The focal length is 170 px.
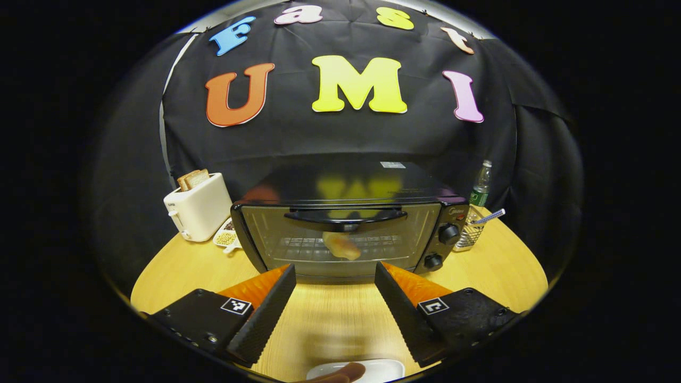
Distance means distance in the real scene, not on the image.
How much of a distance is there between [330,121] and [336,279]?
51.0 centimetres

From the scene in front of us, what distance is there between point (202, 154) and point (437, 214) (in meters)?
0.777

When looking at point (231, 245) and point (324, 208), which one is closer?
point (324, 208)

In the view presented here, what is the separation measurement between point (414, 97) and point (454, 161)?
1.073 feet

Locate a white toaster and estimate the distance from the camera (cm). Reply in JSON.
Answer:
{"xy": [198, 213], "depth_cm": 31.7}

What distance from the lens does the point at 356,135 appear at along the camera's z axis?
53.2cm

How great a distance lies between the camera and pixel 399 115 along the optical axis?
1.668ft

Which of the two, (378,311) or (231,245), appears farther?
(231,245)

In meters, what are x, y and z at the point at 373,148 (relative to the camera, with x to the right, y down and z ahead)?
(0.119, -0.177, 0.548)

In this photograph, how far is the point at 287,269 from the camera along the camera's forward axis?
13.2 cm

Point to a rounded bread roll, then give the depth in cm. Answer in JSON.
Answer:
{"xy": [343, 246], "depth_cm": 21.7}

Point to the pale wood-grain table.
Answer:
(495,266)

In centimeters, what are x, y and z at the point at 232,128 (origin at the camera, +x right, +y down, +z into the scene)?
(-38.5, -27.4, 49.2)

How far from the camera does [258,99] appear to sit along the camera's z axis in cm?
46.6

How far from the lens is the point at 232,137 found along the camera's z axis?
0.505 metres

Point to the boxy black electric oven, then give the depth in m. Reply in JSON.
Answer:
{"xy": [348, 221], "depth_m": 0.162}

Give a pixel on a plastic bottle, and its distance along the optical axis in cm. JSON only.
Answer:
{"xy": [481, 185], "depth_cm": 36.1}

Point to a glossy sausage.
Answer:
[340,374]

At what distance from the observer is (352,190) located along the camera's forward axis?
216mm

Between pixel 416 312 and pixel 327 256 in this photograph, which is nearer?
pixel 416 312

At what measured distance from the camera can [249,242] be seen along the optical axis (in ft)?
0.669

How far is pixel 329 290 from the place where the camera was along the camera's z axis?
244 millimetres

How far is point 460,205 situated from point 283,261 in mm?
263
